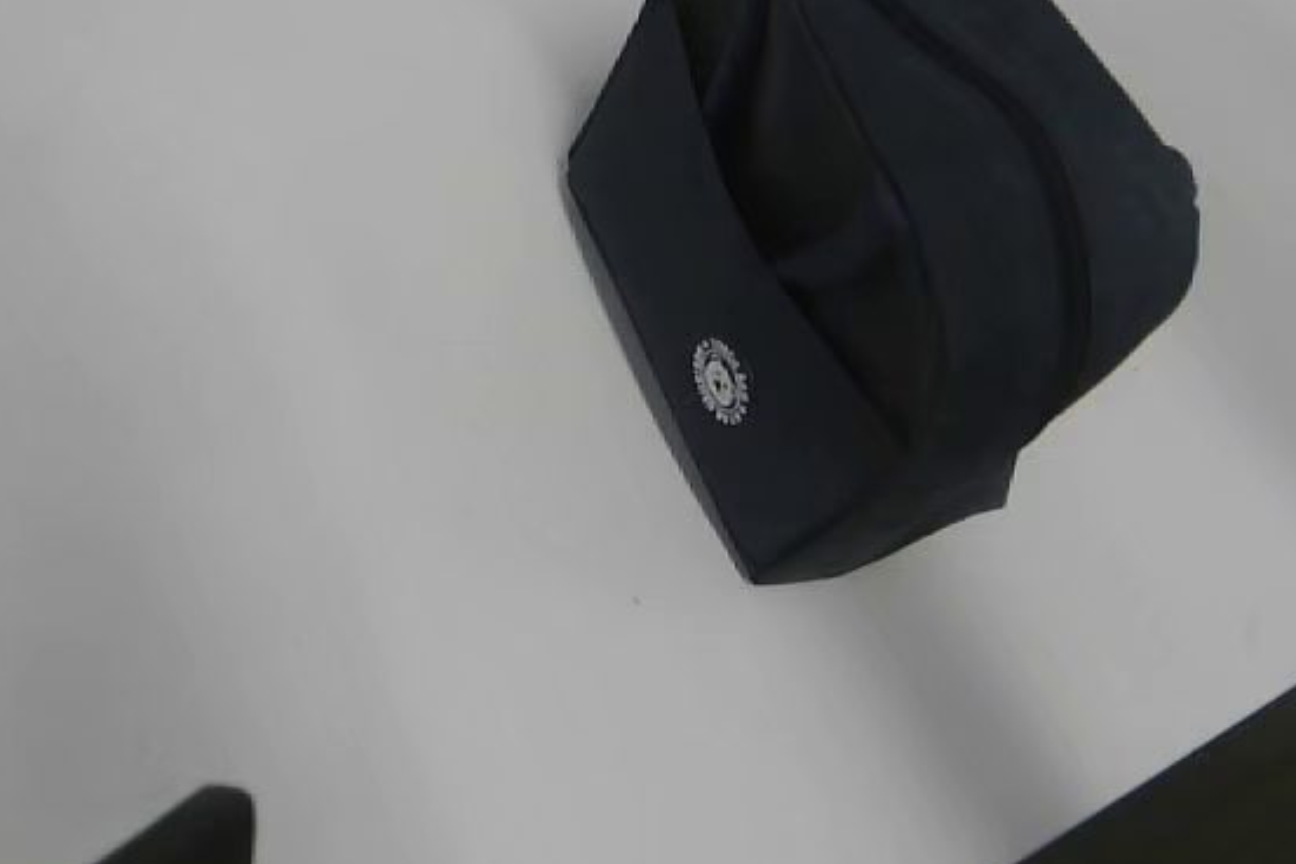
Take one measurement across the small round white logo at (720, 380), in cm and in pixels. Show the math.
Physical size ≈ 3.3 cm
Endpoints: (701, 341), (741, 421)
Size in the image = √((741 - 701)² + (421 - 341)²) = 89 px
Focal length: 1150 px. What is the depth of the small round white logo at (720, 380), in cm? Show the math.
Depth = focal length × physical size / size in the image = 1150 × 3.3 / 89 = 42.6 cm
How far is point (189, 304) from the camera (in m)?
0.470
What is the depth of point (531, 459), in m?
0.451
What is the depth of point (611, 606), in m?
0.429
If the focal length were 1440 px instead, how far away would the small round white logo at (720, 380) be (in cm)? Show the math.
Depth = focal length × physical size / size in the image = 1440 × 3.3 / 89 = 53.4 cm
